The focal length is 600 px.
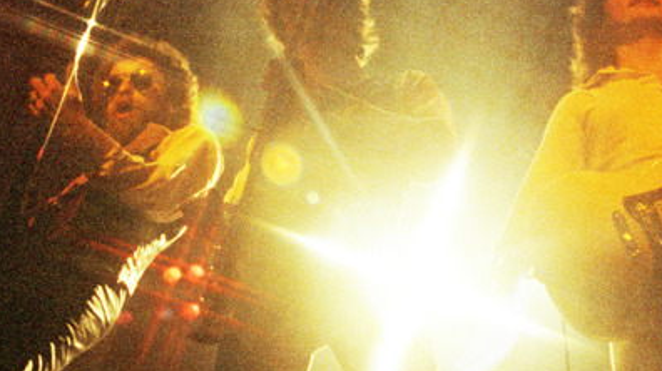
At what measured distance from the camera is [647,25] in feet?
7.18

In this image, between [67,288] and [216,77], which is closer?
[67,288]

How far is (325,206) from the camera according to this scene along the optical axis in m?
2.12

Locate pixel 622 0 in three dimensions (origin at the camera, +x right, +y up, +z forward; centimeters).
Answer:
(119, 75, 232)

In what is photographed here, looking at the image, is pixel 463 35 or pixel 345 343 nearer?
pixel 345 343

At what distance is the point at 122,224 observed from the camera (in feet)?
7.56

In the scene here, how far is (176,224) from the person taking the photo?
2.59 m

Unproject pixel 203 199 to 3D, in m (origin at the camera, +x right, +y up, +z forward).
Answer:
(-0.55, -0.06, 2.75)

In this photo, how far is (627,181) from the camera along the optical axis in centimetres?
175

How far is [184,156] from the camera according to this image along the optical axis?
8.06 feet

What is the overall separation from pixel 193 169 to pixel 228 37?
1.65 m

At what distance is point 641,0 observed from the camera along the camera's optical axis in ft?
7.37

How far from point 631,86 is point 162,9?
2.82 m

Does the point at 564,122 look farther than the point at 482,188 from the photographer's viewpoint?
No

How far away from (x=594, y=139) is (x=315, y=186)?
0.99 metres

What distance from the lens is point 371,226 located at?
2.12 meters

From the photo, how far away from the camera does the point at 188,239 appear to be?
2803 millimetres

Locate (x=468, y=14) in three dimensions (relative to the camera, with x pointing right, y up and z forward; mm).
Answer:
(920, 1134, 3871)

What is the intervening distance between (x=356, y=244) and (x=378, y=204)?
0.58 feet

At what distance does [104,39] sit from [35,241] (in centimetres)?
130

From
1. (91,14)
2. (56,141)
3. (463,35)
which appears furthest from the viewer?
(463,35)

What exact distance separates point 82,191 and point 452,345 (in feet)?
5.77

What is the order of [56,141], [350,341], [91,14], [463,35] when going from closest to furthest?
[350,341] → [56,141] → [91,14] → [463,35]
